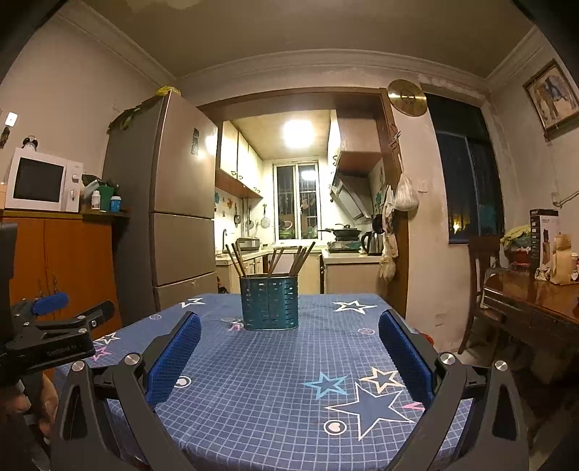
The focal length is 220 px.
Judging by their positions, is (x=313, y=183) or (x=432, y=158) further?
(x=313, y=183)

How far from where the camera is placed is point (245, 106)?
1.58 meters

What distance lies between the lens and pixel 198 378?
31.3cm

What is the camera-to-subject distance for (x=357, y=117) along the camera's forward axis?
1.66 meters

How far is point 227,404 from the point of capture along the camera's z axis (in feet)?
0.83

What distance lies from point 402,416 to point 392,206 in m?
1.45

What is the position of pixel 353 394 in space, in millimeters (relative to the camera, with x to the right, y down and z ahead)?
(95, 217, 265)

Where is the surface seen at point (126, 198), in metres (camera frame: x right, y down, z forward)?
(-0.880, -0.262, 0.954)

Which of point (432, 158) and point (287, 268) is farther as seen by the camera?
point (287, 268)

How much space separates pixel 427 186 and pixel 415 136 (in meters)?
0.40

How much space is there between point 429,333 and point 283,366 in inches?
60.68

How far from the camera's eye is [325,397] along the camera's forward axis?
268 mm

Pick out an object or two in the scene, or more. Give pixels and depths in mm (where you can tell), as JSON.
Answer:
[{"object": "holder", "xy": [269, 303], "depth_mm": 546}, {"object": "dark wooden sideboard", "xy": [532, 308]}, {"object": "blue checked tablecloth", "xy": [290, 380], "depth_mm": 319}]

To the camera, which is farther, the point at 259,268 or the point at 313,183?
the point at 313,183

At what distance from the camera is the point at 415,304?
137.5cm

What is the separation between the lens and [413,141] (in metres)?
1.34

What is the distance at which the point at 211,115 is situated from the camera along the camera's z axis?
1.66m

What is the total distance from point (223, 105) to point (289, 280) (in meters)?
1.68
